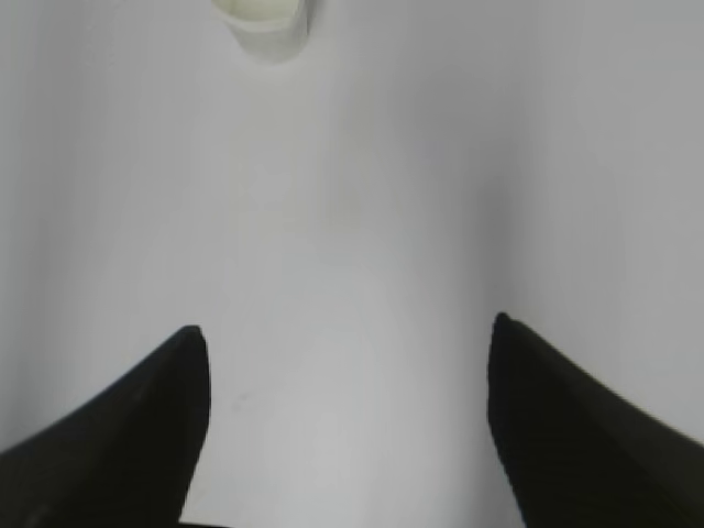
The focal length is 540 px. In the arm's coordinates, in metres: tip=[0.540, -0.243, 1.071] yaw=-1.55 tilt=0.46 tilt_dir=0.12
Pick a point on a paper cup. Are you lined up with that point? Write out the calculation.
Paper cup: at (264, 29)
Going straight down, the gripper lands at: (360, 290)
Offset right in the image ≈ -0.063 m
Offset up in the image ≈ 0.179 m
Image right, in the arm's axes = (cos(yaw), sin(yaw)) = (cos(-1.55), sin(-1.55)) = (0.021, -1.000)
Image up, in the arm's axes = (-sin(yaw), cos(yaw)) = (1.000, 0.021)
Move = offset right × image right + offset up × image up = -0.063 × (0.021, -1.000) + 0.179 × (1.000, 0.021) = (0.178, 0.067) m
Target = tip + move = (0.540, -0.243) + (0.178, 0.067) = (0.718, -0.176) m
Length of the move = √(0.178² + 0.067²) = 0.190 m
Lined up (within 0.02 m)? 0.190 ≥ 0.02, so no
